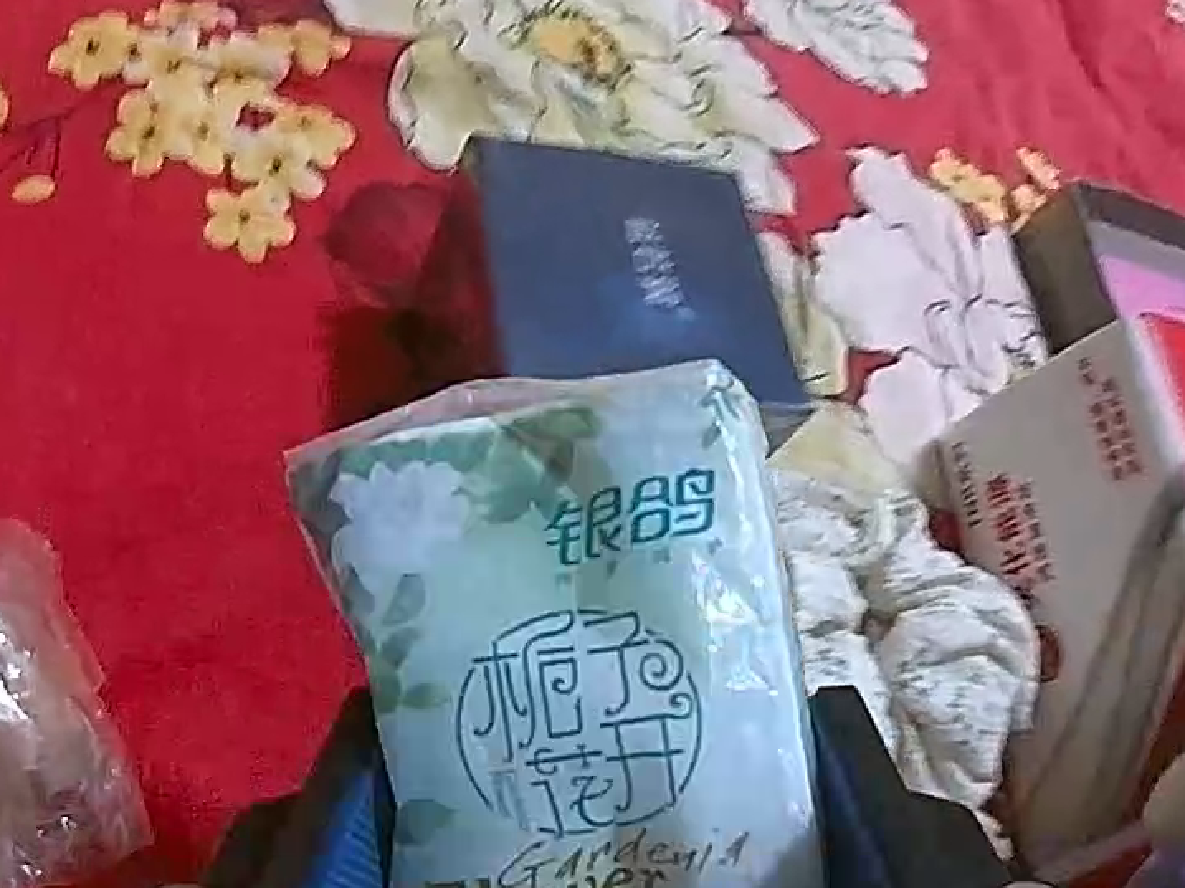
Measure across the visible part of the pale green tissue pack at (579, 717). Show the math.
Physical size ≈ 4.2 cm
Edge pixels: (384, 749), (800, 681)
Apparent size = sqrt((800 - 384)^2 + (749 - 681)^2) = 422 px
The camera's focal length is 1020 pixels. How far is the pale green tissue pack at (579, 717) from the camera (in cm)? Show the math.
Depth = focal length * physical size / apparent size = 1020 * 4.2 / 422 = 10.2 cm
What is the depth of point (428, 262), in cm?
25.5
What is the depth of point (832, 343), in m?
0.313
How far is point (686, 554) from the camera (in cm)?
9.9
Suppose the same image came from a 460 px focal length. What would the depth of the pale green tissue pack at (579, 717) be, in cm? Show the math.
Depth = focal length * physical size / apparent size = 460 * 4.2 / 422 = 4.6 cm
